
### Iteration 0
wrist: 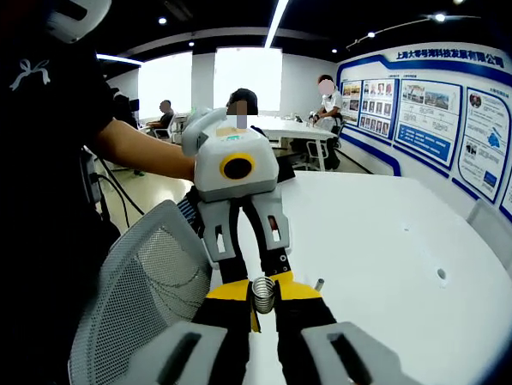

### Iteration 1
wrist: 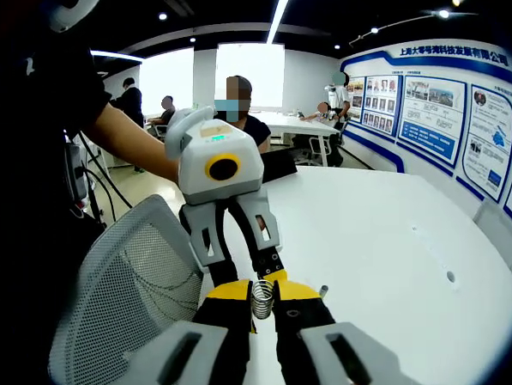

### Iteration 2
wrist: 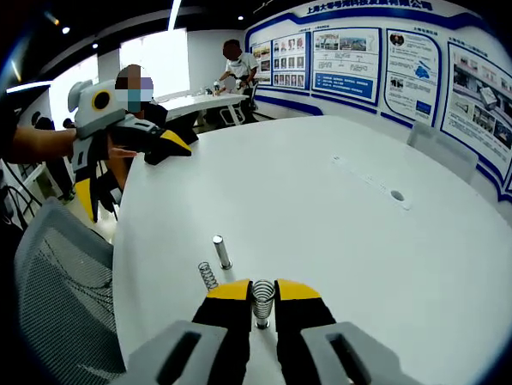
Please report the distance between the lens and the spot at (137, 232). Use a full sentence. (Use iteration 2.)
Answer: From the look of it, the spot at (137, 232) is 28.4 cm from the camera.
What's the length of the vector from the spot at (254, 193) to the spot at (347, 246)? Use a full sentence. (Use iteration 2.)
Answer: In the real scene, the spot at (254, 193) and the spot at (347, 246) are separated by 20.7 cm, point to point.
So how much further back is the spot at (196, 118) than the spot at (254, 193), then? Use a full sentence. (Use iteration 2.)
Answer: Taking the spot at (254, 193) as the reference, the spot at (196, 118) is farther away by 24.2 cm.
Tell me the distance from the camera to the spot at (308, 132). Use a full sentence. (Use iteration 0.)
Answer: The spot at (308, 132) sits 209.8 cm from the camera.
